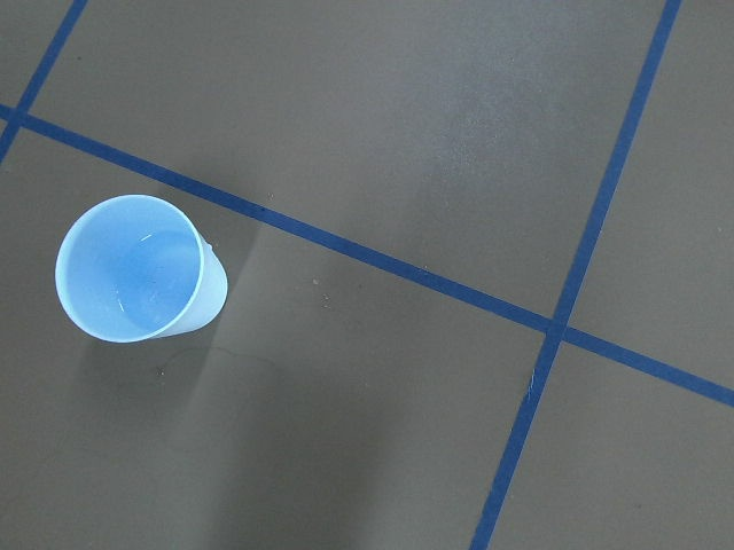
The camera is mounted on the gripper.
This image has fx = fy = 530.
Say how far the surface at x=31, y=409 is from the surface at x=564, y=204. Measure in centimetres. -> 38.0cm
Give me the depth of the surface at x=247, y=173. Measure in centimetres. -> 36.7cm
Camera distance of the surface at x=37, y=97 in centimetres? -> 37.6cm
Please report the distance between the lens and the surface at x=724, y=293. Measure in centimetres. -> 35.1cm
How far do you reckon the surface at x=37, y=97 is from the surface at x=657, y=504 in centimetres? -> 50.0cm
